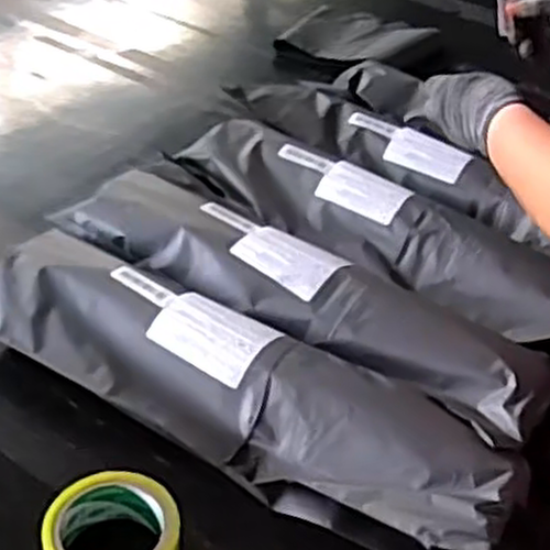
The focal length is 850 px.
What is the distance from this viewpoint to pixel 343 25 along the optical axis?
145.6cm

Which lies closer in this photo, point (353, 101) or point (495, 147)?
point (495, 147)

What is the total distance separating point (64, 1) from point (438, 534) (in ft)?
4.018

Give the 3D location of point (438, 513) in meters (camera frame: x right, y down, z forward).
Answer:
(0.117, 0.170, 0.608)

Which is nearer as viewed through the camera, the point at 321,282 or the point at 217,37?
the point at 321,282

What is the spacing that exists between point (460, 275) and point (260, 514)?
0.338m

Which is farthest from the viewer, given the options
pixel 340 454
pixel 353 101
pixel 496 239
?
pixel 353 101

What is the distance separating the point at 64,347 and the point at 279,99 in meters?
0.477

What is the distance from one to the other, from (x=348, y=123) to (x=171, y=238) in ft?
1.040

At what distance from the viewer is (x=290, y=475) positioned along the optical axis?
68.6 centimetres

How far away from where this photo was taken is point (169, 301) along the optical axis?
0.767 meters

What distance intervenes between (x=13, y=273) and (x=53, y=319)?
0.222 feet

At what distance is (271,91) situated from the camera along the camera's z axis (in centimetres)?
108.9

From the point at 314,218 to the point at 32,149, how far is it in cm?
39.4

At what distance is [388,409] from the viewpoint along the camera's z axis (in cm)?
68.7

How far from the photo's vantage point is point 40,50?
4.296 ft

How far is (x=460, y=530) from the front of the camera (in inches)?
23.36

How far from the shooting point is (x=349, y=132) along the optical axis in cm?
105.5

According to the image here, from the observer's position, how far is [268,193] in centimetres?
97.5

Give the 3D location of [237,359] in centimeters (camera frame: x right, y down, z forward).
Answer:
(-3.2, 7.2, 73.1)

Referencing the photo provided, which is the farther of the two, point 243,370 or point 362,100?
point 362,100

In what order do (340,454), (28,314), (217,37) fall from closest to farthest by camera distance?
1. (340,454)
2. (28,314)
3. (217,37)

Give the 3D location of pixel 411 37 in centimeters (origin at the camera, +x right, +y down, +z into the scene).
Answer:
(22.9, -39.6, 141.9)
